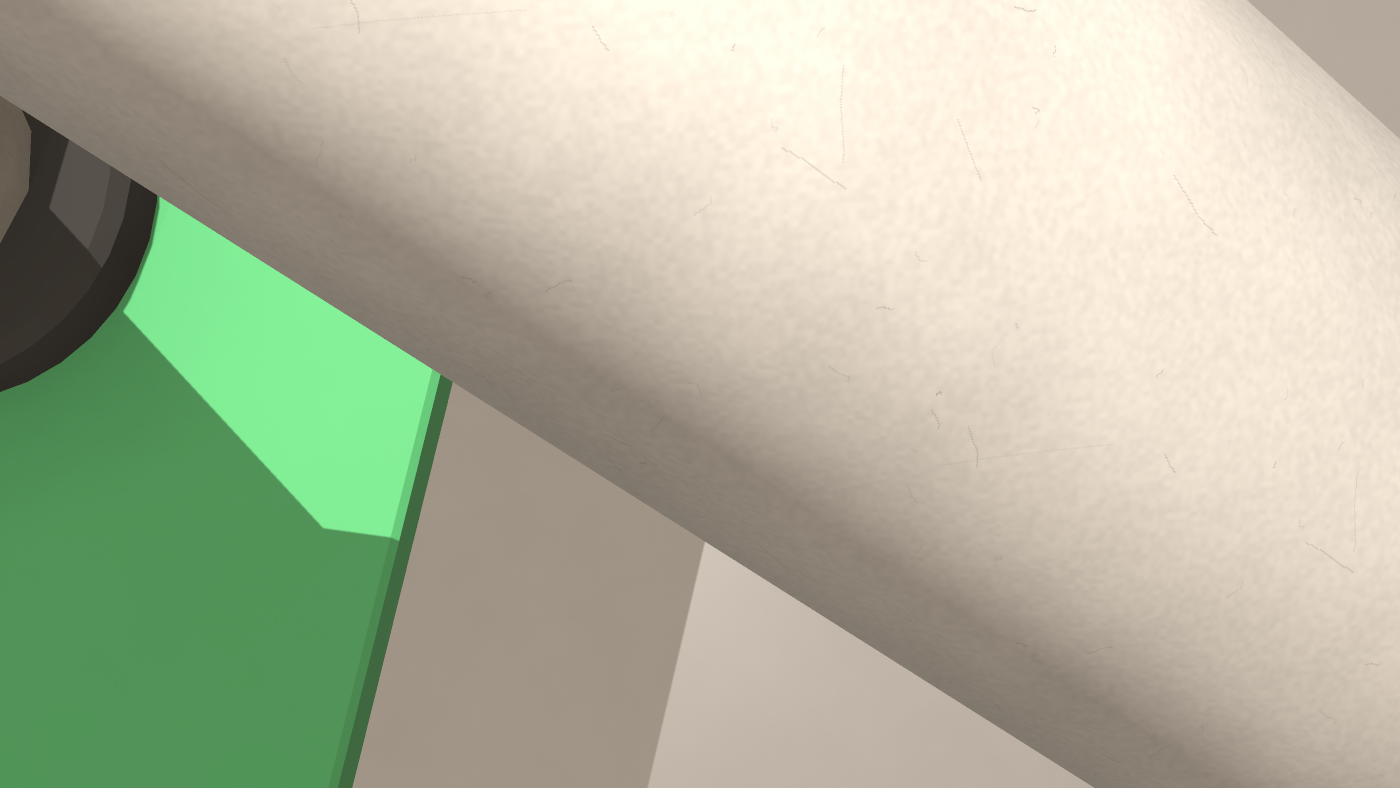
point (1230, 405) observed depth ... 18.2 cm
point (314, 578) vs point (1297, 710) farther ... point (314, 578)
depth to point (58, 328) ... 56.9 cm
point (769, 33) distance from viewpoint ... 15.9 cm
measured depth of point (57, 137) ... 56.7 cm
